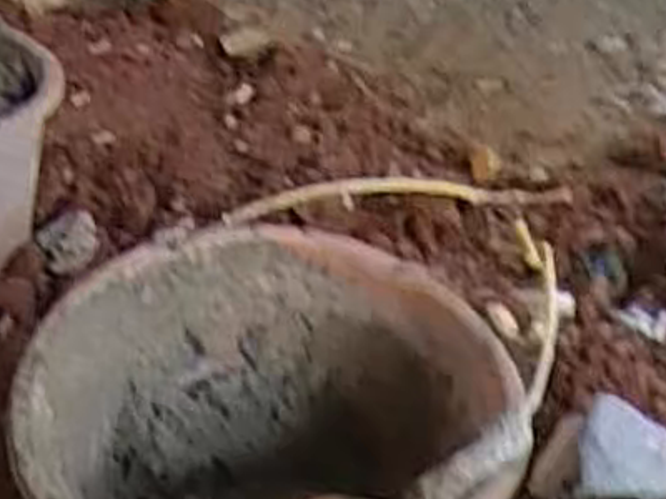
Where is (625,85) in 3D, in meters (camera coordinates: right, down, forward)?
(0.343, -0.193, 1.419)

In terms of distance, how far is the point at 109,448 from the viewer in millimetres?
758

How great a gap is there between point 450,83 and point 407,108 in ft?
0.262

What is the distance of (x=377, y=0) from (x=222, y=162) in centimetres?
59.8

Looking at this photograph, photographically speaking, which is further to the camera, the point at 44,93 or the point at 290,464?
the point at 44,93

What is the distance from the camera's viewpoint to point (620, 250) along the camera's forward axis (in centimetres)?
115.7

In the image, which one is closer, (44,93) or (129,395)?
(129,395)

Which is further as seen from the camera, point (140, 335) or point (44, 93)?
point (44, 93)

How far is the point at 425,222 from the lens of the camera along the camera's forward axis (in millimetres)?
1150

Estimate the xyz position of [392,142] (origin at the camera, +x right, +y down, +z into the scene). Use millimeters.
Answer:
(67, -124, 1376)

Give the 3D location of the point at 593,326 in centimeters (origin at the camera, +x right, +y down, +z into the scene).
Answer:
(21.6, 6.4, 100.6)

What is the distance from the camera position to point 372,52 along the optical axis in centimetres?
162.8

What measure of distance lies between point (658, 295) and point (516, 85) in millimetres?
527

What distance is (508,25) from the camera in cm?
158.5

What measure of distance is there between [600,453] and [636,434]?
0.096 feet

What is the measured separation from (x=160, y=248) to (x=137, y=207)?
0.499 m

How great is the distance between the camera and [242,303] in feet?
2.543

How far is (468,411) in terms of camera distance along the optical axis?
0.746 metres

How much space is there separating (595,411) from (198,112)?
2.279 feet

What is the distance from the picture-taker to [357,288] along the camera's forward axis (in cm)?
77.3

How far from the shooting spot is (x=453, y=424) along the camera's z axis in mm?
753
